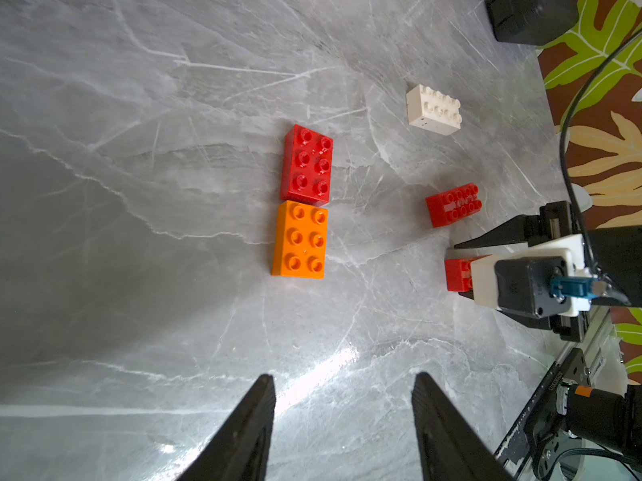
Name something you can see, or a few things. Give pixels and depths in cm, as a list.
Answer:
- tipped red brick [454,205]: 27.5 cm
- white brick [432,110]: 26.5 cm

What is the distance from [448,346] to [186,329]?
0.24 meters

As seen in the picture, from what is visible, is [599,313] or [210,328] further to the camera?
[599,313]

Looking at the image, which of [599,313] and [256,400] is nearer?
[256,400]

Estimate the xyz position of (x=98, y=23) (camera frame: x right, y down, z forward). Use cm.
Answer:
(-12.5, -11.5, 16.3)

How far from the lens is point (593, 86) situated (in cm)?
46.1

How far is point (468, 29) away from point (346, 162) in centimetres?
31.0

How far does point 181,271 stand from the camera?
16.9 centimetres

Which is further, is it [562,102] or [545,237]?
[562,102]

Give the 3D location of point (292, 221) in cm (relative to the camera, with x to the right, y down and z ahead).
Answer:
(-1.8, -1.2, 18.5)

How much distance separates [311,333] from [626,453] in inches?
16.03

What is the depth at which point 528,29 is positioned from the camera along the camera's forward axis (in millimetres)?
381

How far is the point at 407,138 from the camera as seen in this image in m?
0.28

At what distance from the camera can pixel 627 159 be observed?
44.6cm

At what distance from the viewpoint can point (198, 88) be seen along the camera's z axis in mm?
184

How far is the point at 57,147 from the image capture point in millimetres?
149

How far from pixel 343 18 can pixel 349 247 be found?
202mm

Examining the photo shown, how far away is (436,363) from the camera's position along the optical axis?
0.864ft
